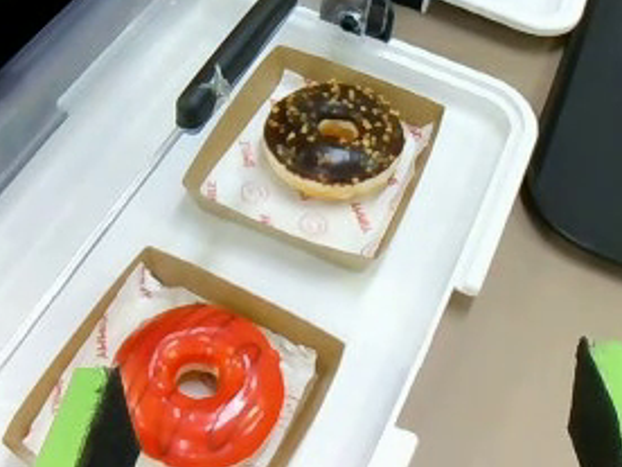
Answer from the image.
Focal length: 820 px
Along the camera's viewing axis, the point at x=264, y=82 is 0.561 m out.
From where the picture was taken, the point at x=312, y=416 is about 0.436 m away.
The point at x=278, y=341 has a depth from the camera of 0.454 m.
